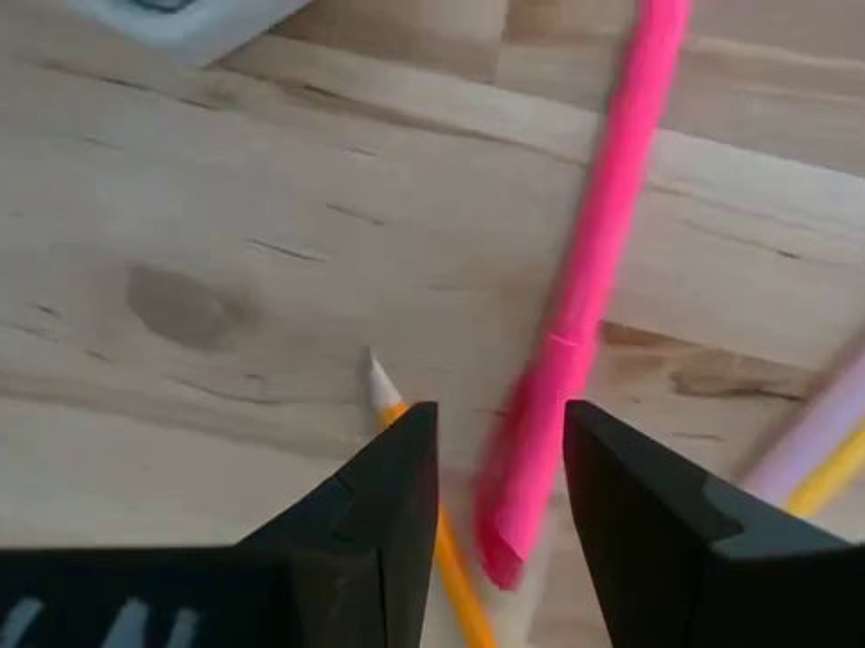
(1) Does the TCP fall short of the bright pink plastic pen at pixel <597, 270> after 0.02 m along its heading?
1. No 2. Yes
Solution: 2
(2) How far should the fingers shift up or down, in the wrist frame, to be in line with the orange wooden pencil at pixel <456, 580>?
1. 0.057 m up 2. 0.057 m down
Solution: 2
(3) Vertical offset of the bright pink plastic pen at pixel <597, 270> w.r.t. gripper axis, end-effector frame.
1. 0.021 m up 2. 0.021 m down
Solution: 1
